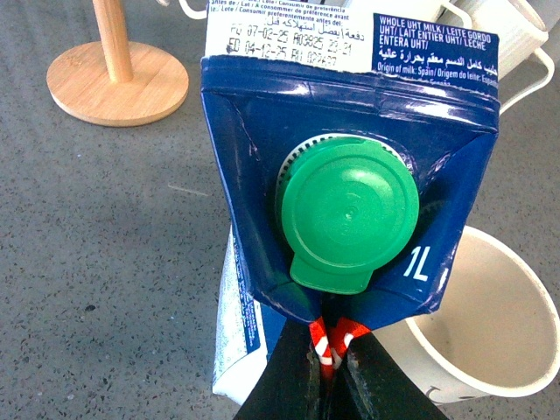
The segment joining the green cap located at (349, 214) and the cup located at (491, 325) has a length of 19.8 centimetres.
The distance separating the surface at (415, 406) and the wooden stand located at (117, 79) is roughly 36.8 centimetres.
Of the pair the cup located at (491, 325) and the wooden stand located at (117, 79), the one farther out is the wooden stand.
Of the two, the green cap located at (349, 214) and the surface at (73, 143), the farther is the surface at (73, 143).
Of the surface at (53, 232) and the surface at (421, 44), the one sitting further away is the surface at (53, 232).
